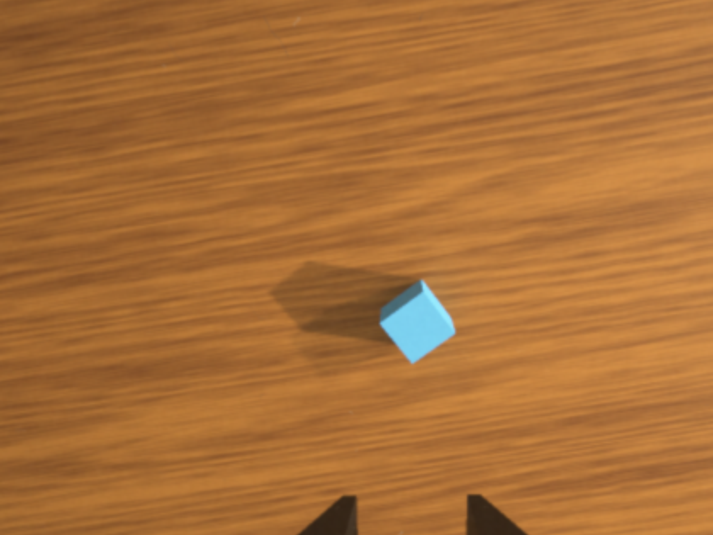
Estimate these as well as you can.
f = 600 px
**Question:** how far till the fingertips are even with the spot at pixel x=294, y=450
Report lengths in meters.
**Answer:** 0.186 m ahead.

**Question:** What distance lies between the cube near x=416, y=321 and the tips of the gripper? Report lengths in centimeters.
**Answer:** Roughly 15.5 cm.

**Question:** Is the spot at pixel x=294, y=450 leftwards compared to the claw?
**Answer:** yes

